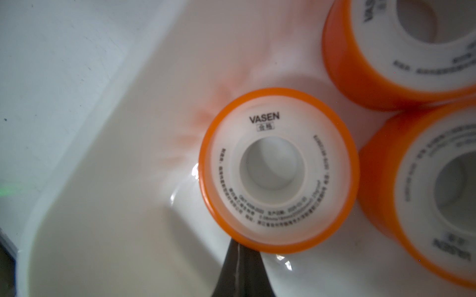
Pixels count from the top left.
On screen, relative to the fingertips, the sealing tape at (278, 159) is higher.
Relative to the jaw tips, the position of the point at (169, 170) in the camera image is higher.
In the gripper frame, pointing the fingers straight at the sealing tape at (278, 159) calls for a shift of 22mm right and 39mm up.
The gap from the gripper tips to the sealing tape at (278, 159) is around 50mm.
